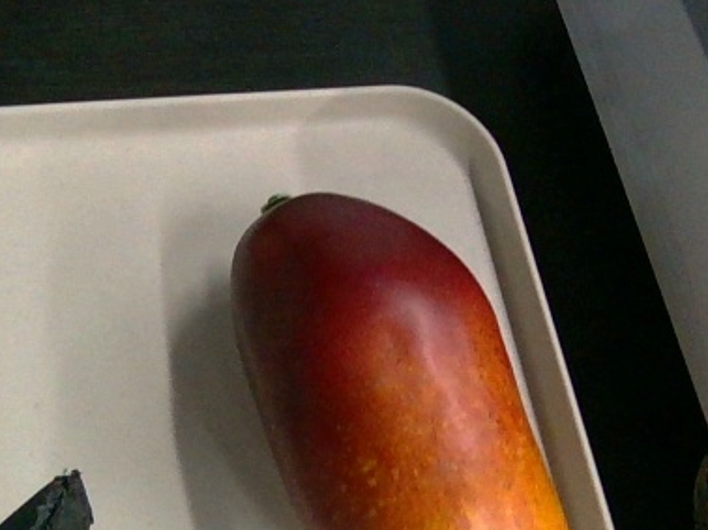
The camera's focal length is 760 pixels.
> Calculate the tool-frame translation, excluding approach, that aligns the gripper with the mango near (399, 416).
right: 0.007 meters / down: 0.024 meters
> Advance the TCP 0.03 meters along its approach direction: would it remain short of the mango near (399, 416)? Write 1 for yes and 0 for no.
1
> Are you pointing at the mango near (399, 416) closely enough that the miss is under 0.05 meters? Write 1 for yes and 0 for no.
1
